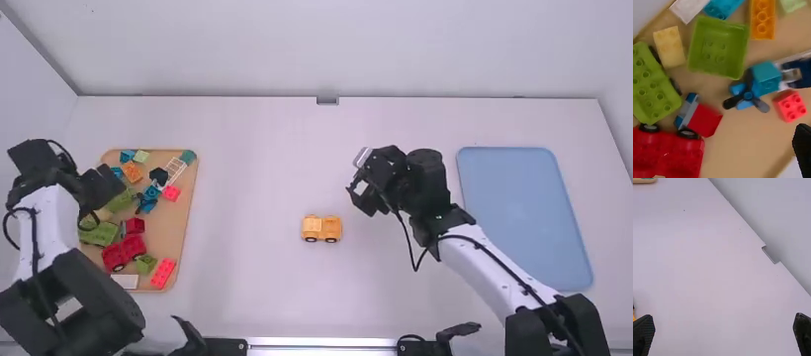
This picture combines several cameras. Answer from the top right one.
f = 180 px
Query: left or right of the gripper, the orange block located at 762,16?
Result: I'm going with right.
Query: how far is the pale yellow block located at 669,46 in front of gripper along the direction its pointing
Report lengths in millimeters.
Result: Roughly 150 mm ahead of the tips.
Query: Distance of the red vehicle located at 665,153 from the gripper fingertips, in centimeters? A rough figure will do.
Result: 15 cm in a straight line.
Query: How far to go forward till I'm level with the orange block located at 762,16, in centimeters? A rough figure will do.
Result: Close to 17 cm.
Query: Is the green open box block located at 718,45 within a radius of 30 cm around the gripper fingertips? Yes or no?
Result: yes
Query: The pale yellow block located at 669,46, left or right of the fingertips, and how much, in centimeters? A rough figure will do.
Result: Close to 5 cm left.
